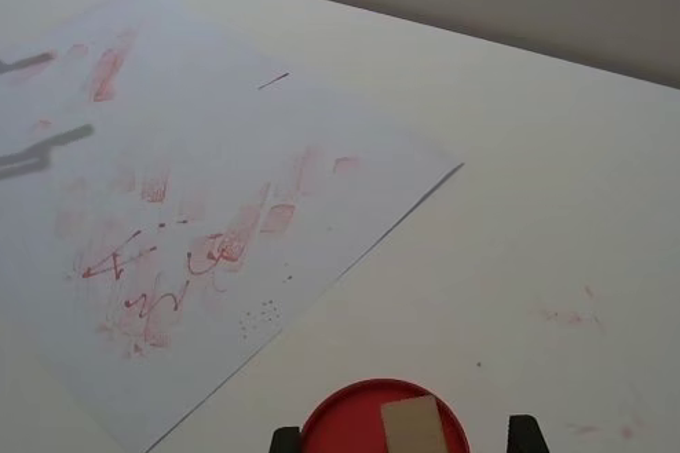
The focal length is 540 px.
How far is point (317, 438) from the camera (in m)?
0.193
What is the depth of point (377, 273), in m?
0.253
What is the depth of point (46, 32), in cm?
35.5
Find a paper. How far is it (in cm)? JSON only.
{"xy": [160, 230], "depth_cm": 27.0}
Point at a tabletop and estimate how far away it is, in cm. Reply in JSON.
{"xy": [668, 216], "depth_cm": 26.7}
